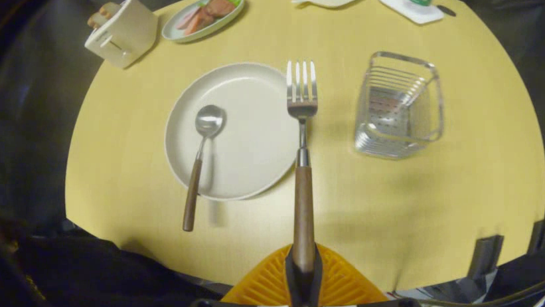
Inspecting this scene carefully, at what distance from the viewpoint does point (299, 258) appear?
0.113 meters

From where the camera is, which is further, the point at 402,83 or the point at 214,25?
the point at 214,25

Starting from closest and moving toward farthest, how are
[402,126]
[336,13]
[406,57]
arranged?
[406,57], [402,126], [336,13]

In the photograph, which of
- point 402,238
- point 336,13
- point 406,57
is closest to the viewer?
point 406,57

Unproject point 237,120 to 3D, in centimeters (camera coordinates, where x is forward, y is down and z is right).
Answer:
(32.0, -5.6, -5.3)

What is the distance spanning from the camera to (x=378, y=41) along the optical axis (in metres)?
0.309

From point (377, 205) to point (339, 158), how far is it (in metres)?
0.086

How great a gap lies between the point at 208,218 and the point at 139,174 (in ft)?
0.562

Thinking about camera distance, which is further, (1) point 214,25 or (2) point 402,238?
(1) point 214,25

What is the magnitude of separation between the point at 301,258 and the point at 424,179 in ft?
0.746

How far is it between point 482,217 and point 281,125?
0.350 metres

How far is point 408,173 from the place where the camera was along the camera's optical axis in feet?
0.806

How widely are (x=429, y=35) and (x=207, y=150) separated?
48.9 cm

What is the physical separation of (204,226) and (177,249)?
0.072m

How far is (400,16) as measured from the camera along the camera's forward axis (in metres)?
0.313

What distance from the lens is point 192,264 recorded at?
0.276 metres

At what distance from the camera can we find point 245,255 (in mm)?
264

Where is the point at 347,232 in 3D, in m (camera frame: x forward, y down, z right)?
(0.243, 0.113, 0.091)

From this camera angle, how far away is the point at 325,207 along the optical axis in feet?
0.850

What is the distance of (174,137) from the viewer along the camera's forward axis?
323mm

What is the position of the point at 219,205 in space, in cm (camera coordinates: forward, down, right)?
(29.2, 8.1, -7.5)

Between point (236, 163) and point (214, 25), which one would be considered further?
point (214, 25)

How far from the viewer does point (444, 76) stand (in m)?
0.265
